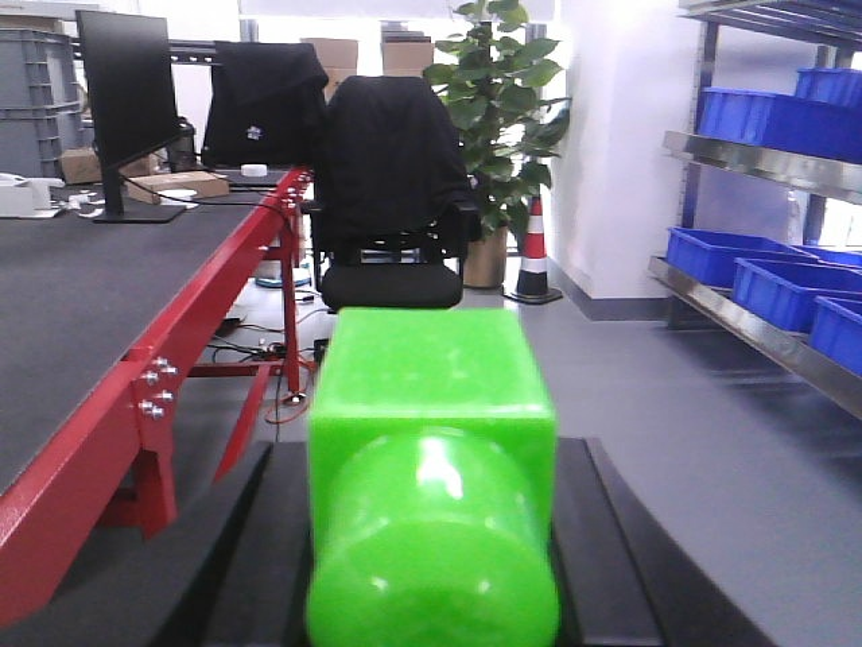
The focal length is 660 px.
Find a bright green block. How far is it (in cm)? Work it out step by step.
Pixel: (431, 391)
Endpoints: (309, 477), (552, 477)
Size in the image = 552 − 309 = 243 px
Physical size ≈ 3.3 cm
Distance = focal length × physical size / size in the image = 660 × 3.3 / 243 = 9.0 cm
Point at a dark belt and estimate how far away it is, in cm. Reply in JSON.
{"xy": [94, 310], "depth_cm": 103.3}
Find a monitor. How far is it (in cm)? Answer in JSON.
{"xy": [128, 109], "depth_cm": 163.8}
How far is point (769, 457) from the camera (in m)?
2.087
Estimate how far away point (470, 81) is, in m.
3.416
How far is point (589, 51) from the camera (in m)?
3.201
